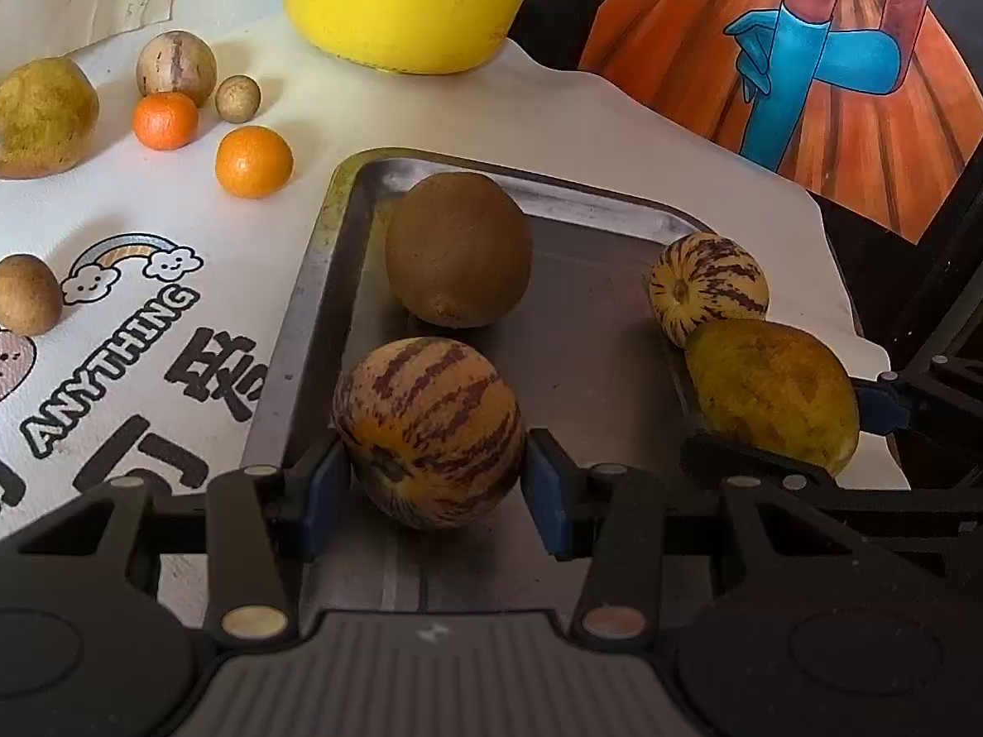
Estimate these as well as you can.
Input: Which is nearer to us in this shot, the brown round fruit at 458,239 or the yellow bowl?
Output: the brown round fruit
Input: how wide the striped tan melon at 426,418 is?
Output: 1.6 inches, roughly.
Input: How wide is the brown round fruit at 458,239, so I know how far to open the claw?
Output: About 2.2 inches across.
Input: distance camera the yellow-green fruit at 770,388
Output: Somewhere near 6.8 inches.
